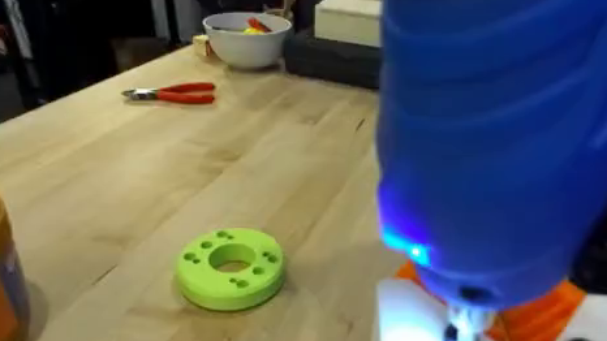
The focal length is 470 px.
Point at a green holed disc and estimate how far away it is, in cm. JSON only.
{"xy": [232, 262], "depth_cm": 41.6}
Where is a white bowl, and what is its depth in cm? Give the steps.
Position in the image: (246, 50)
Edges: (210, 40), (283, 40)
Size in the image = 283 - 210 = 73 px
Actual size ≈ 12.2 cm
Distance = focal length × actual size / size in the image = 470 × 12.2 / 73 = 78.5 cm
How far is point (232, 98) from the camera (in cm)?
73.6
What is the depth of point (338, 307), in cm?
38.7
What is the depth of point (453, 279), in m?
0.09
